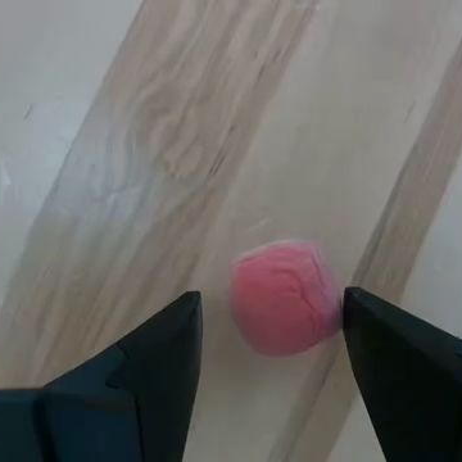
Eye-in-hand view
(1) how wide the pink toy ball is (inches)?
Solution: 1.2 inches
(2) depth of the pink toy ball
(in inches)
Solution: 4.5 inches
